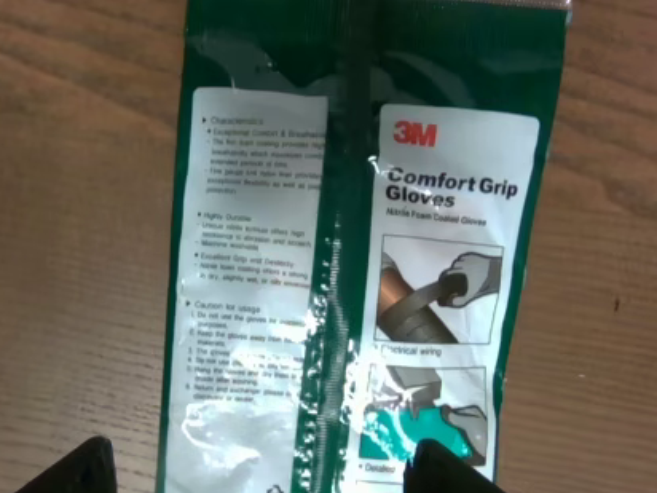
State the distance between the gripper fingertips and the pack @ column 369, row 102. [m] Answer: 0.139 metres.
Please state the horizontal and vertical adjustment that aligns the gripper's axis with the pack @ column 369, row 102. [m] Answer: 0.040 metres right, 0.049 metres up.
